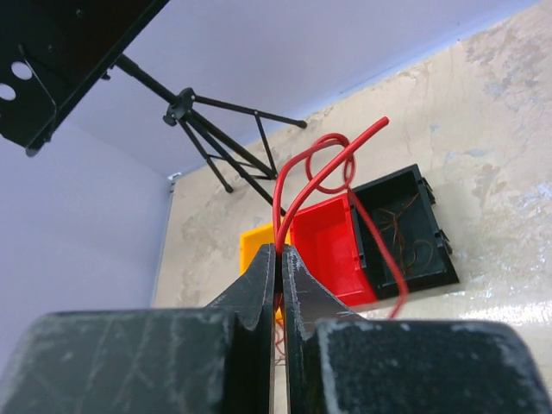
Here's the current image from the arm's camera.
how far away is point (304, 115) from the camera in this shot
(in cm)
84.3 cm.
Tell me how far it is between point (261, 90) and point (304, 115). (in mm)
119 mm.
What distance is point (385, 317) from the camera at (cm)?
53.4 cm.
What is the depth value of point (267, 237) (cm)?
67.7 cm.
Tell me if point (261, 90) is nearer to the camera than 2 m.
Yes.
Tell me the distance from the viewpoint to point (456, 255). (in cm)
50.8 cm.
